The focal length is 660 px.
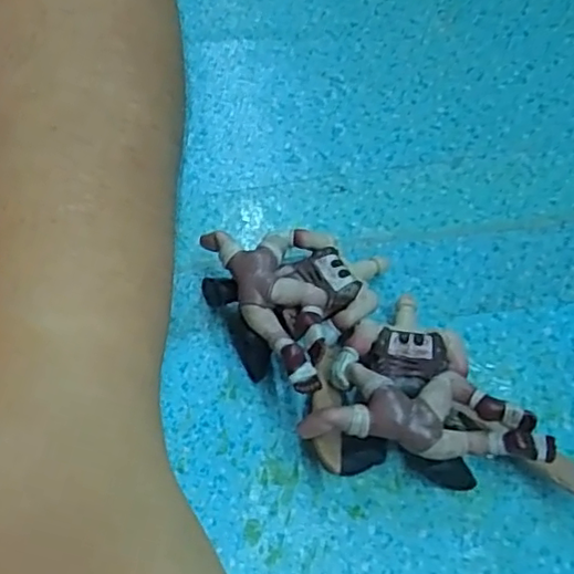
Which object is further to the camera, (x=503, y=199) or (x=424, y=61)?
(x=424, y=61)

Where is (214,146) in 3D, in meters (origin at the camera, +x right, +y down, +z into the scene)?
(-0.031, -0.057, 0.270)

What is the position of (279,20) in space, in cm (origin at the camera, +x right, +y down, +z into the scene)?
(-0.6, -12.2, 31.2)

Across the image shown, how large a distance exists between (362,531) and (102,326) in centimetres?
11.0

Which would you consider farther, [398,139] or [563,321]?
[398,139]

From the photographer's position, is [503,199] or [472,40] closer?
[503,199]

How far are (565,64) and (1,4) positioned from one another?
0.780 ft

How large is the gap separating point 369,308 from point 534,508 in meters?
0.075

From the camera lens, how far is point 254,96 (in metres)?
0.287

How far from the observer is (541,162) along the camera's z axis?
0.913 ft

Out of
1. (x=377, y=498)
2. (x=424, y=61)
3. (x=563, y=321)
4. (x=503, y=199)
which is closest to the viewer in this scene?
(x=377, y=498)

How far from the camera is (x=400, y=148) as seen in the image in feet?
0.909

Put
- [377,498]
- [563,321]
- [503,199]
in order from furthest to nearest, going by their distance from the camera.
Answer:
[503,199]
[563,321]
[377,498]

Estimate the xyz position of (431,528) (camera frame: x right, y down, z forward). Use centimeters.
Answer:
(4.0, 7.0, 19.8)

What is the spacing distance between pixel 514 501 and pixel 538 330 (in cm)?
6.1

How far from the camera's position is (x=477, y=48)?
1.025 ft

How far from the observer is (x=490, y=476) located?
20.8 cm

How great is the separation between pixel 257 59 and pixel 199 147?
0.194ft

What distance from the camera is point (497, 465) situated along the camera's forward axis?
210mm

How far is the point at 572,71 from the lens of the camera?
0.310 meters

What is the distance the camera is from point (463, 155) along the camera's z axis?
0.279 m

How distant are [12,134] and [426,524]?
157 millimetres

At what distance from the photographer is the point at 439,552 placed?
19.4cm
